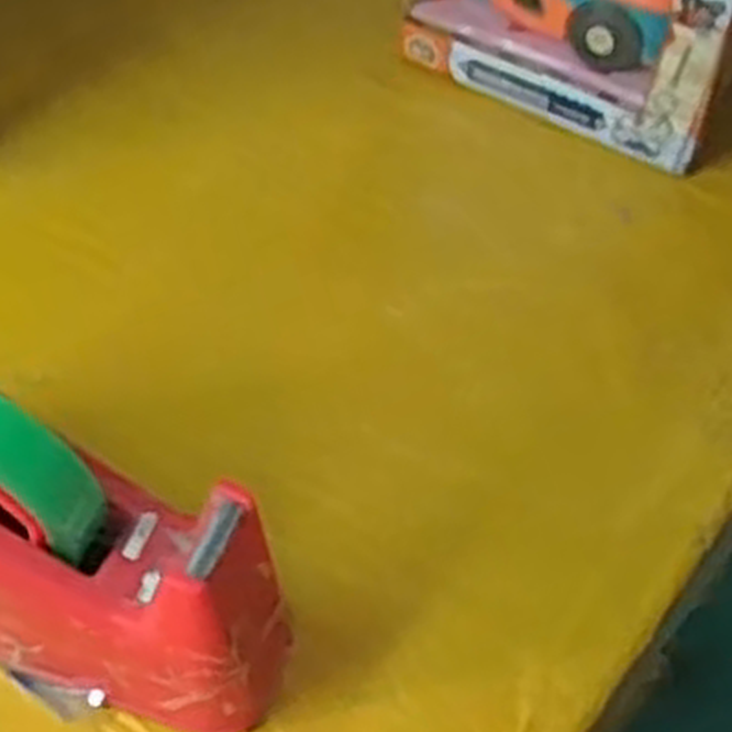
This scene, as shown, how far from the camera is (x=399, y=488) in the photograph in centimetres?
56.0

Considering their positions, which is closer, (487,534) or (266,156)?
(487,534)

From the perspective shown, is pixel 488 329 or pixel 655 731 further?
pixel 655 731

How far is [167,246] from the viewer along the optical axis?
2.038 feet

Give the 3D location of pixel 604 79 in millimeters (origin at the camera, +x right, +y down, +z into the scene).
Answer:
(119, -144, 677)

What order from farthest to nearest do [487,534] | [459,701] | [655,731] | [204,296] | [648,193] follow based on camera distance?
[655,731] → [648,193] → [204,296] → [487,534] → [459,701]

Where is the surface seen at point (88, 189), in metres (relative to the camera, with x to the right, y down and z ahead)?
(-0.137, -0.087, 0.636)

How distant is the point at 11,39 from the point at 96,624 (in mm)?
400

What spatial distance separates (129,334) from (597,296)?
21.9 cm

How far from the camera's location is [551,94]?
69.4 centimetres

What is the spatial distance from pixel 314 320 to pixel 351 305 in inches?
0.76

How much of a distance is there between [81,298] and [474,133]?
22.4 centimetres

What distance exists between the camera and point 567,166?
2.221ft

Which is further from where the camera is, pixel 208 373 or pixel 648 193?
pixel 648 193

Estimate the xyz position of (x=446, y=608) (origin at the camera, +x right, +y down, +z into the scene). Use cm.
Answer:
(3.2, 9.7, 52.4)

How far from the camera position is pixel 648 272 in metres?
0.64

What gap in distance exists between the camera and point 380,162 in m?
0.67

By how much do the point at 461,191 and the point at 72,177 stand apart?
19.4 centimetres

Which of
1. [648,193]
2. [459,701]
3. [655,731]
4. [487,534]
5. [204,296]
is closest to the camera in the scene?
[459,701]

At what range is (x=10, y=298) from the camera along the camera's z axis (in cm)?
59.5

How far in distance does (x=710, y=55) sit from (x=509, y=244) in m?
0.12

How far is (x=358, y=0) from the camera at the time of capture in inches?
29.43

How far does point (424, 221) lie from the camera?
2.130 ft
